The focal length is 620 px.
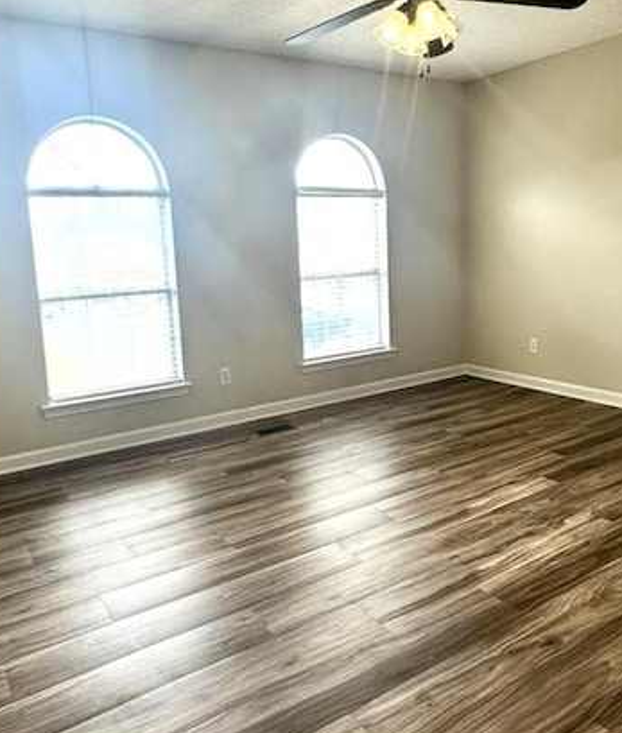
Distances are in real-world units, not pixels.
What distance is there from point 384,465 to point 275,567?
1.26 m

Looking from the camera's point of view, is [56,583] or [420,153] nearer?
[56,583]

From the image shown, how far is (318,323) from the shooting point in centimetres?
501

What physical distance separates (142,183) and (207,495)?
2.17 metres

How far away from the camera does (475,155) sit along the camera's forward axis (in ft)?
18.1

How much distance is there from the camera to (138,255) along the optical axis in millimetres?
4217

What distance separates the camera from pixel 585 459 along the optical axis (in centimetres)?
360

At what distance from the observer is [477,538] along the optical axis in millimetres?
2712

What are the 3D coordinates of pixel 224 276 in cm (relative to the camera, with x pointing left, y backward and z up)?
(62, -447, 65)

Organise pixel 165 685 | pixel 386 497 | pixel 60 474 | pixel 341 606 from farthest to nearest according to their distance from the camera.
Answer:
pixel 60 474 > pixel 386 497 > pixel 341 606 > pixel 165 685

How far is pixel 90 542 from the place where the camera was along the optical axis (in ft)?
9.43

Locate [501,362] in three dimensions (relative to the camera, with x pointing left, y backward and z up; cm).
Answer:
(-174, -560, 3)

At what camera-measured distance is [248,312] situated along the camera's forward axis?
4.61 metres

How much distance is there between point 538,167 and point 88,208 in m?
3.50

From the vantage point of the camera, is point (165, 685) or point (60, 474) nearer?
point (165, 685)

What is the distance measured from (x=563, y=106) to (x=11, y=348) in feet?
14.2

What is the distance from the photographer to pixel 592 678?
1.83 meters

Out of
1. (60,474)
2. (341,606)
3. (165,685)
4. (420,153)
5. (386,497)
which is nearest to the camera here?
(165,685)

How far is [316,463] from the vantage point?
372 centimetres

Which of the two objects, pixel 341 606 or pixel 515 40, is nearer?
pixel 341 606

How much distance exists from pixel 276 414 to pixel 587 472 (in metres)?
2.27

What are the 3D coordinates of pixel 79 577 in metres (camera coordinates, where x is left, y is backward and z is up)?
(0.96, -2.56, -0.88)

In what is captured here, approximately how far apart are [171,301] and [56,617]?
2.46 metres
